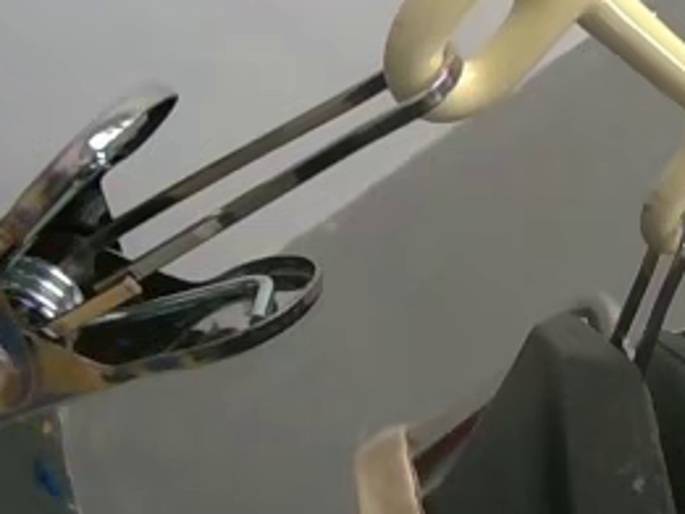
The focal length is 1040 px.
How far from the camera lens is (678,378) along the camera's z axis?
80 mm

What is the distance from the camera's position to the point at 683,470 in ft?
0.236

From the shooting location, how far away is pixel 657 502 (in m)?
0.065

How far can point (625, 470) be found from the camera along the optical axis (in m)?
0.066
